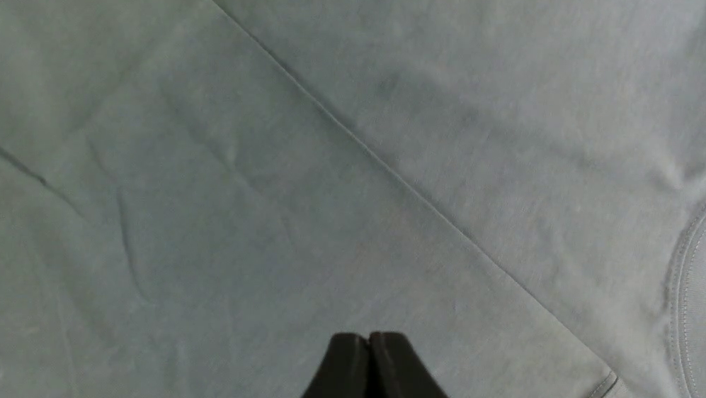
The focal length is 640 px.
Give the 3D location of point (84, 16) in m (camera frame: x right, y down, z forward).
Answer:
(-0.110, -0.074, 0.264)

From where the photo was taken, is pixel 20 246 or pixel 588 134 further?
pixel 588 134

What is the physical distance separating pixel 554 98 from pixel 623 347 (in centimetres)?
12.2

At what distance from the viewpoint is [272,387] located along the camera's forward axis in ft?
0.91

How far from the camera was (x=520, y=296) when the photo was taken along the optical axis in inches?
11.69

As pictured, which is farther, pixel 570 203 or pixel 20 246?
pixel 570 203

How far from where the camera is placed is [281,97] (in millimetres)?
279

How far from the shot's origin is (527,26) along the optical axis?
0.983ft

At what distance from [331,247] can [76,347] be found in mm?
112

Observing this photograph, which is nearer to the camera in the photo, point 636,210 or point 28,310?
point 28,310

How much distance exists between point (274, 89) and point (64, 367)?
144 millimetres

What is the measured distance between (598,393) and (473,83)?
15.6 centimetres

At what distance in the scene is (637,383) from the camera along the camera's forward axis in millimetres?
305

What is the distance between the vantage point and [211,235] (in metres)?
0.27

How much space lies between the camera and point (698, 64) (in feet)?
1.03

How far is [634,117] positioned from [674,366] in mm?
120

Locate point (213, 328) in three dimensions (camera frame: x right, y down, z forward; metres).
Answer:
(-0.059, 0.055, 0.272)

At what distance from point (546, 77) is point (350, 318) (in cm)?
14.3

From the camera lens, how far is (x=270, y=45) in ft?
0.92

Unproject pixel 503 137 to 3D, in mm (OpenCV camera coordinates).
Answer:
(69, -28, 297)

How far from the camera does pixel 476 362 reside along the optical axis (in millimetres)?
294
